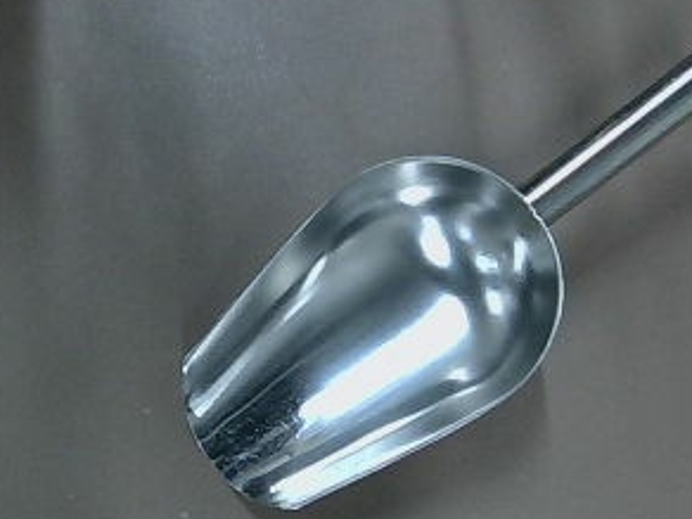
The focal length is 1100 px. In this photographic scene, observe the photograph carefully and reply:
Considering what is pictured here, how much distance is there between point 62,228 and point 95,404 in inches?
2.87

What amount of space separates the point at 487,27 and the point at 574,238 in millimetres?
97

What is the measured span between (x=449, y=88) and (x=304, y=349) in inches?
5.20

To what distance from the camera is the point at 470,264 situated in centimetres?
42.0

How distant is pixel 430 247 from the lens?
16.55 inches

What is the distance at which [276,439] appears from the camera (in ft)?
1.332

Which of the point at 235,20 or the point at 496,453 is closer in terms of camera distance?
the point at 496,453

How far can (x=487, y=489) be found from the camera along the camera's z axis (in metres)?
0.420

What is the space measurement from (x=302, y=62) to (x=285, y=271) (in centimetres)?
10.2

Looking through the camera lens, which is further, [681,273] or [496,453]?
[681,273]

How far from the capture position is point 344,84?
0.464m

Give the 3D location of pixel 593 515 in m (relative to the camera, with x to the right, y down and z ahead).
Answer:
(0.095, 0.098, 0.421)

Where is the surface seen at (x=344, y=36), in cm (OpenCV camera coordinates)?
(-0.1, -9.2, 47.0)

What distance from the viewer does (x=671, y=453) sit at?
431 mm

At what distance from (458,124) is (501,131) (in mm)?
18

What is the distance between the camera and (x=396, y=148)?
0.458 meters

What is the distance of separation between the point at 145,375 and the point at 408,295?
0.106 metres

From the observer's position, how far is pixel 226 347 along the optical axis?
40.8cm

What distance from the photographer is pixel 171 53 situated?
1.513 ft

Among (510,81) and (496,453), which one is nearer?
(496,453)

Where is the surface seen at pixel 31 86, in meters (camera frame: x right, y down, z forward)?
(-0.129, -0.071, 0.451)
